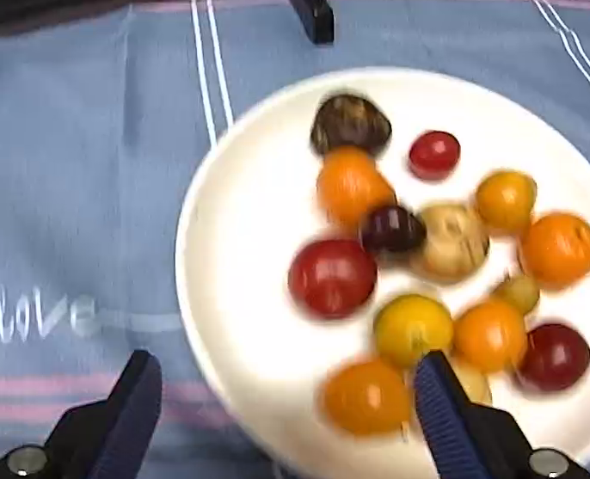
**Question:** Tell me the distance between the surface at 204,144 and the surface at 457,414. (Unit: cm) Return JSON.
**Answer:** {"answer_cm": 26.2}

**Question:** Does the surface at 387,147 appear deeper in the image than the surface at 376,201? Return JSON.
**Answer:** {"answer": true}

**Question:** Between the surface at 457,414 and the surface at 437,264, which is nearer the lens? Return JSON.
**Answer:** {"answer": "surface at 457,414"}

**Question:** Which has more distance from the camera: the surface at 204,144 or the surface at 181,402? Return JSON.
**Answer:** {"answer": "surface at 204,144"}

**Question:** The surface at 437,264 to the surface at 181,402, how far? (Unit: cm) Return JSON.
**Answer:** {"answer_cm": 14.0}

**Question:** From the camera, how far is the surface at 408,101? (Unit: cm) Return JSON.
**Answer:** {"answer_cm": 32.2}

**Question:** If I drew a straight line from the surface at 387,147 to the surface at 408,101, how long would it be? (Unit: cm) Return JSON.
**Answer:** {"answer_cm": 3.5}

